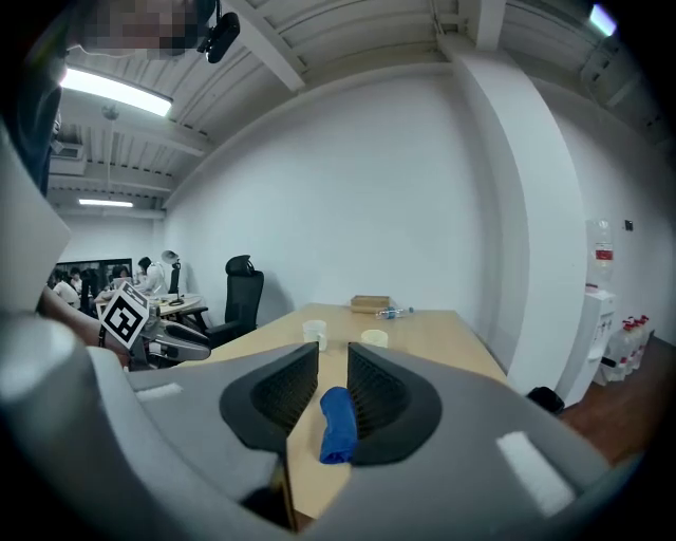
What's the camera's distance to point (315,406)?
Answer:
about 29.8 centimetres
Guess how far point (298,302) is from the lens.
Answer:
about 123.3 centimetres
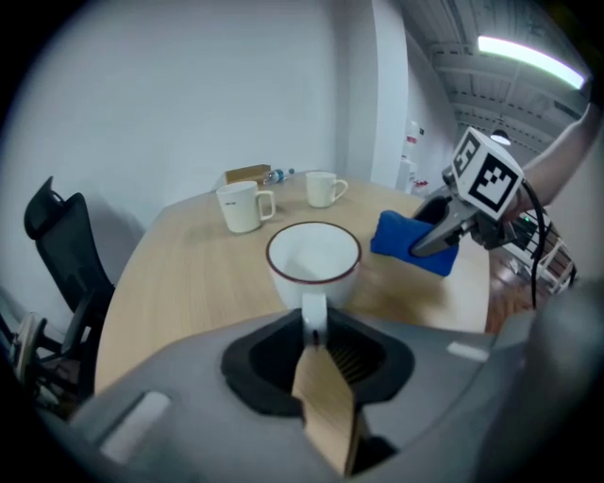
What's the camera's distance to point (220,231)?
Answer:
about 32.0 centimetres
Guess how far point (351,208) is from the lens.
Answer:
about 39.9 centimetres
